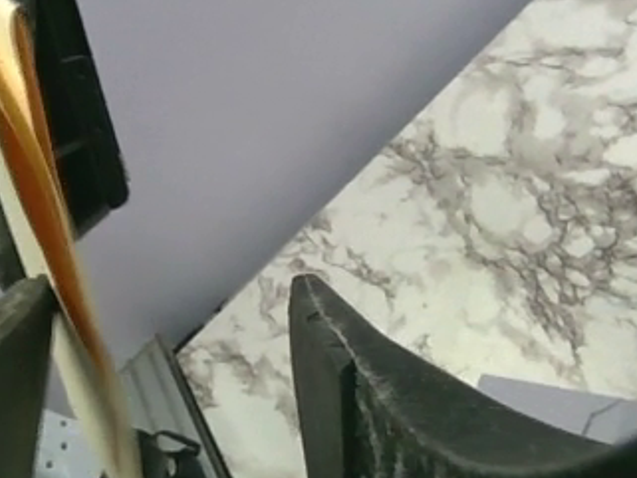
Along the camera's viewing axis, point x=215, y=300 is 96.0 cm out.
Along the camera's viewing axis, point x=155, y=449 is 64.7 cm out.
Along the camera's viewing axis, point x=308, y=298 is 12.9 cm out.
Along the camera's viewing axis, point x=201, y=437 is 79.7 cm out.
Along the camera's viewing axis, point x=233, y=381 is 82.0 cm out.
